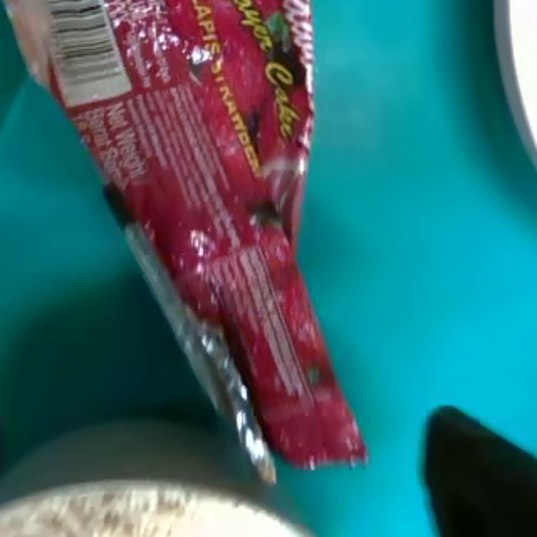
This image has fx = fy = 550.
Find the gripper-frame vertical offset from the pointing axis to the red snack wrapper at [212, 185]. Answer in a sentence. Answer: For the arm to point straight at the red snack wrapper at [212, 185], its up/down shift in gripper coordinates is 0.033 m up.
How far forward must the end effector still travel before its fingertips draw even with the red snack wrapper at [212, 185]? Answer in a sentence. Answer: Counting only the direction the gripper points, the red snack wrapper at [212, 185] is ahead of the jaw tips by 0.033 m.
